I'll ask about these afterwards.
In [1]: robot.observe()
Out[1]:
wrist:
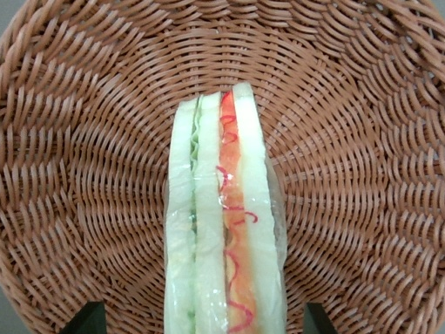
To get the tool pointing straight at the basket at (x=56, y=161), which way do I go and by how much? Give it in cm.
10.7 cm to the left, 6.7 cm up.

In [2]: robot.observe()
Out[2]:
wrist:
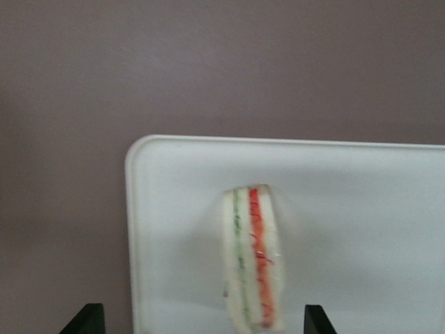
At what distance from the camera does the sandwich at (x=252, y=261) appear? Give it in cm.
Around 31.8 cm.

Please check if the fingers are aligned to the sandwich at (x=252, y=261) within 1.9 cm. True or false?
False.

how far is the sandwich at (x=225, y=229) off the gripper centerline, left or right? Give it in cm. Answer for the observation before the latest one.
0.9 cm to the right.

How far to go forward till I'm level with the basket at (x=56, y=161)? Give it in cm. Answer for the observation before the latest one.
Around 7.8 cm.

